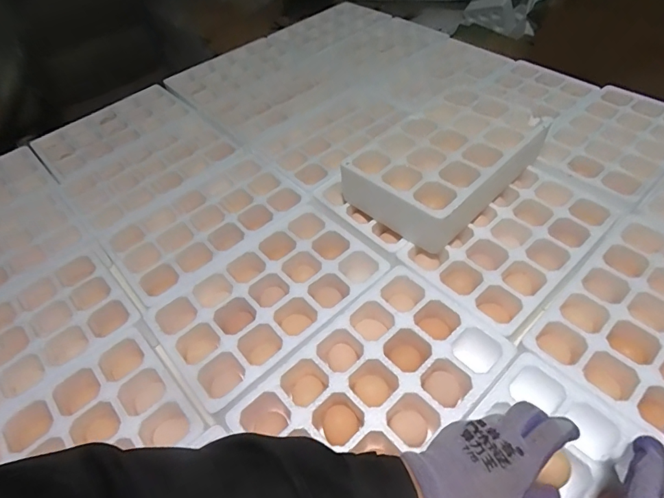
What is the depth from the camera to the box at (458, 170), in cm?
64.6
